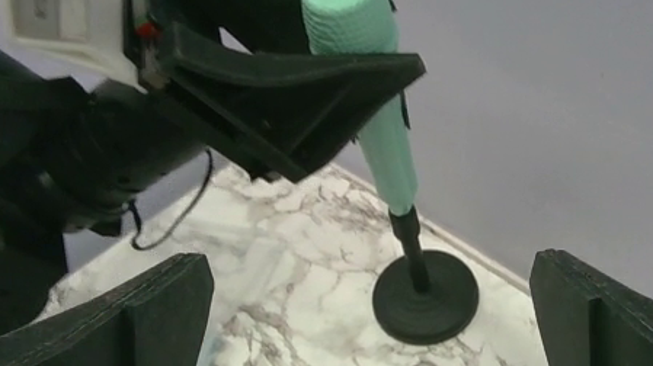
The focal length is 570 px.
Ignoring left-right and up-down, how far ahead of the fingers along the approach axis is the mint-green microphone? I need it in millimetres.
209 millimetres
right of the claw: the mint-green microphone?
yes
